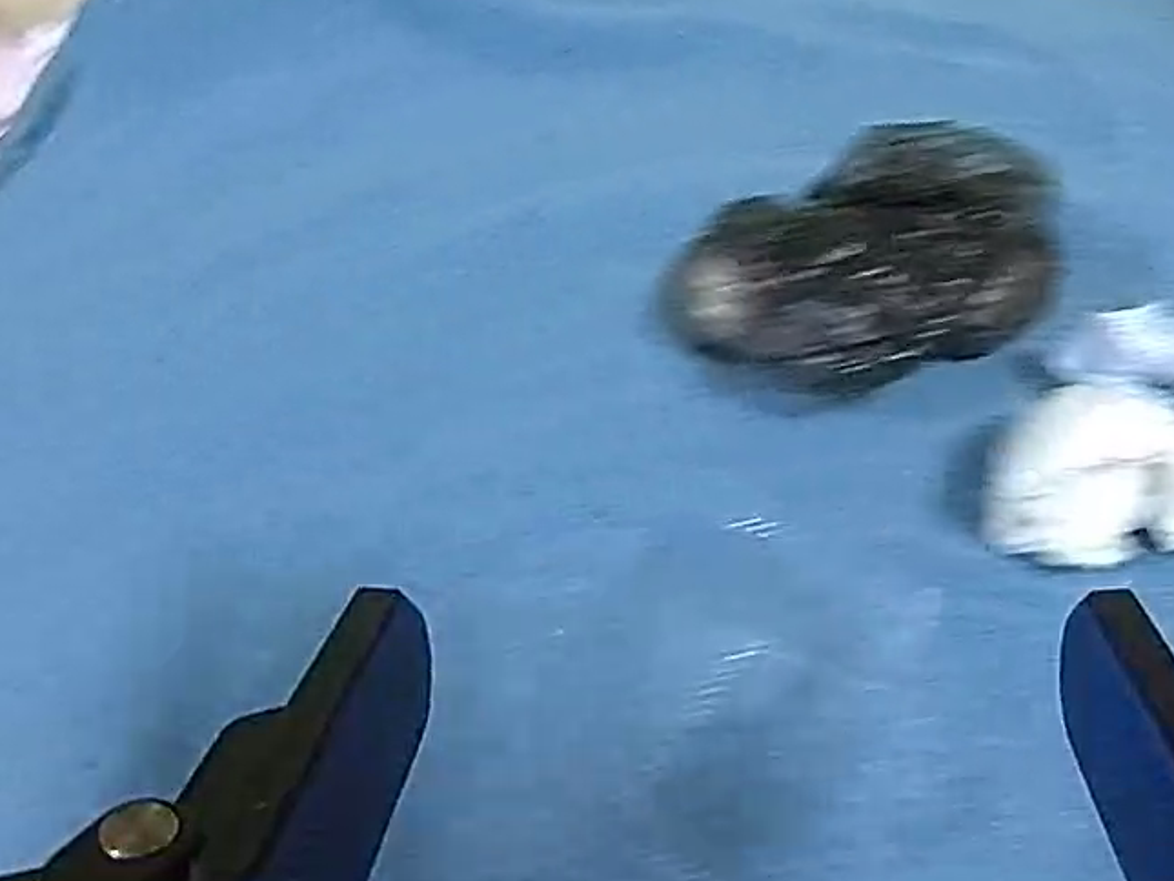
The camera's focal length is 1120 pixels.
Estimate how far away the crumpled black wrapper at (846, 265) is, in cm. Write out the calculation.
Actual size ≈ 12.8 cm
Endpoints: (663, 320), (1056, 203)
Apparent size = √((1056 - 663)² + (320 - 203)²) = 410 px
Depth = focal length · actual size / apparent size = 1120 · 12.8 / 410 = 35.0 cm
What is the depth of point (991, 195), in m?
0.337
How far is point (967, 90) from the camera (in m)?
0.505
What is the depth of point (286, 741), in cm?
8.4
